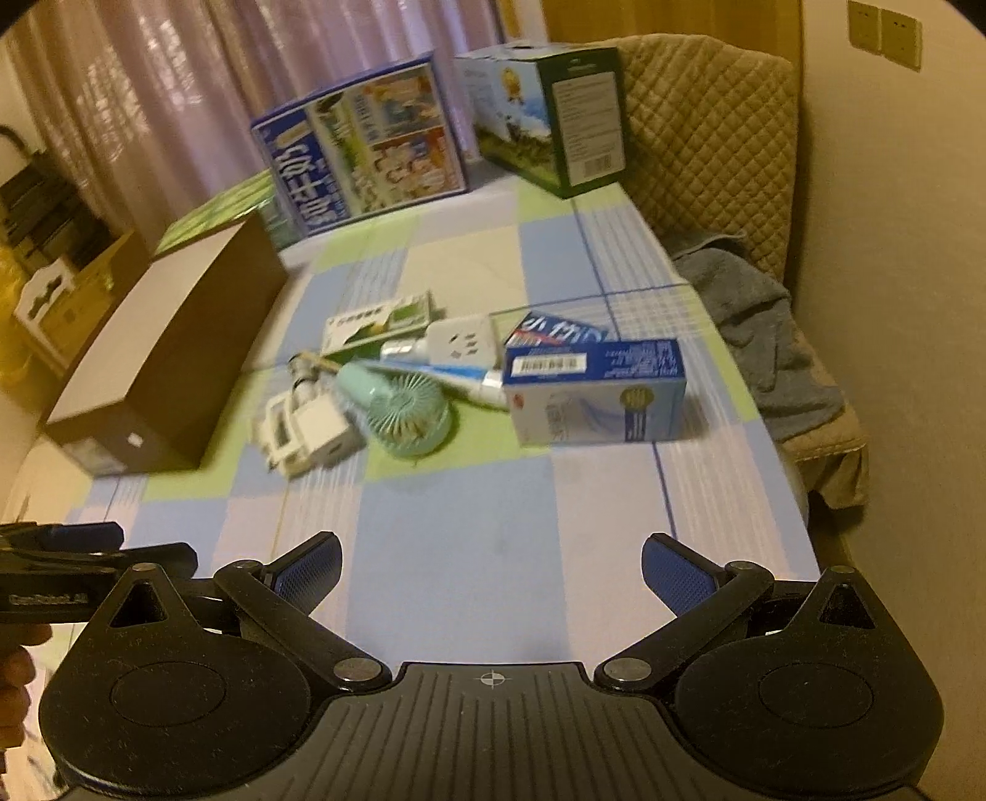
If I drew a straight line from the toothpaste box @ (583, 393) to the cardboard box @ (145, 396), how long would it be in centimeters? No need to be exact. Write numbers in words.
thirty-nine centimetres
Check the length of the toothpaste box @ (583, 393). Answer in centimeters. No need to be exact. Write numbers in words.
twelve centimetres
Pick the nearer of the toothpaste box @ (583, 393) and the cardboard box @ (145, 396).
the toothpaste box
